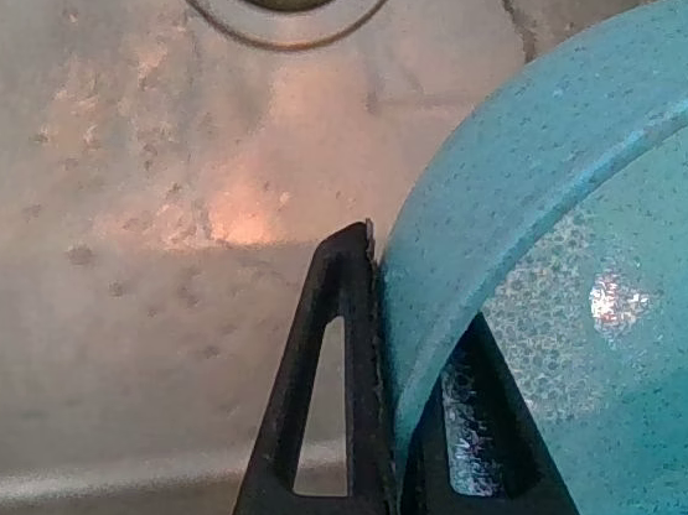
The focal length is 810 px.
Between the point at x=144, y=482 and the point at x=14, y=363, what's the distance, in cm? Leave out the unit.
9.1
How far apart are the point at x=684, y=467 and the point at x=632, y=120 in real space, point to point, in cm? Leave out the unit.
10.3
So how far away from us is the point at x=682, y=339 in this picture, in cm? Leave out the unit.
16.2
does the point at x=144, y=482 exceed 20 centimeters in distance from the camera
yes
